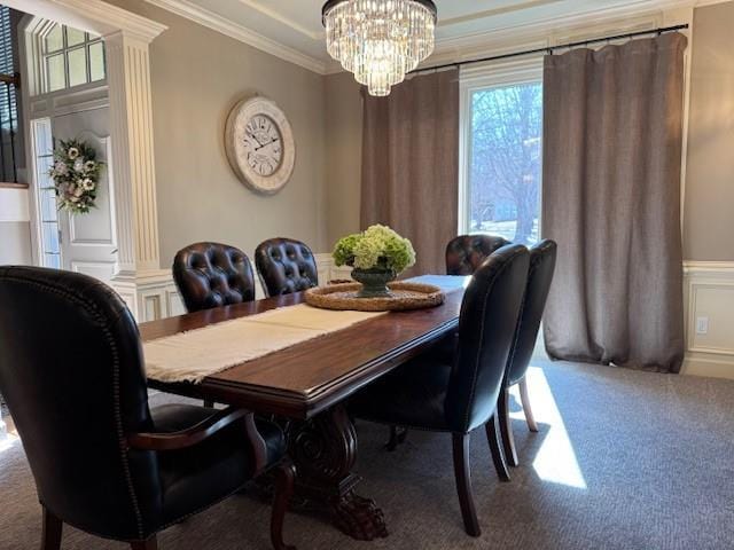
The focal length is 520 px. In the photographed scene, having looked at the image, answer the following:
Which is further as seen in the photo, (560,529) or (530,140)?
(530,140)

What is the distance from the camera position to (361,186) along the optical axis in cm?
455

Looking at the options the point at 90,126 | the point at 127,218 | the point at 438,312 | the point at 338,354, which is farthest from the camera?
the point at 90,126

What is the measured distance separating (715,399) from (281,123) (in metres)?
3.56

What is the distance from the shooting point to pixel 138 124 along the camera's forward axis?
317 cm

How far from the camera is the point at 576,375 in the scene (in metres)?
3.54

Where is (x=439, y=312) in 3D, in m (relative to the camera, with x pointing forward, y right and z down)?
(2.20, 0.31, 0.16)

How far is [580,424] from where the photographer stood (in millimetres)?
2738

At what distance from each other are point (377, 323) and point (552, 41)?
2.93 metres

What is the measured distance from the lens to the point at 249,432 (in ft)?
4.67

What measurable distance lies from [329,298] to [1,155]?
4550mm

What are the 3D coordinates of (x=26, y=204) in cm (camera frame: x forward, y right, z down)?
(462, -301, -63)

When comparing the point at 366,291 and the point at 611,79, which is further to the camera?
the point at 611,79

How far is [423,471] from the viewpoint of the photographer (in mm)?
2240

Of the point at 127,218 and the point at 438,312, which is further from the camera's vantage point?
the point at 127,218

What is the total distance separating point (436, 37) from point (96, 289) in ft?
12.2

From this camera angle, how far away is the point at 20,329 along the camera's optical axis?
1142 mm

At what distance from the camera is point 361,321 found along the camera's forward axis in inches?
79.2

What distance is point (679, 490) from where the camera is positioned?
81.3 inches

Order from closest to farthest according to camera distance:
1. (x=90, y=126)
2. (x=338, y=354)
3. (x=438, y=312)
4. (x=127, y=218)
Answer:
(x=338, y=354), (x=438, y=312), (x=127, y=218), (x=90, y=126)

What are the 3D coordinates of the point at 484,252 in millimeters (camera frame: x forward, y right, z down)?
(3396, 765, -146)

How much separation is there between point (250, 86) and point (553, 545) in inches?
142

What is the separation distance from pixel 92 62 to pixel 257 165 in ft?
4.63
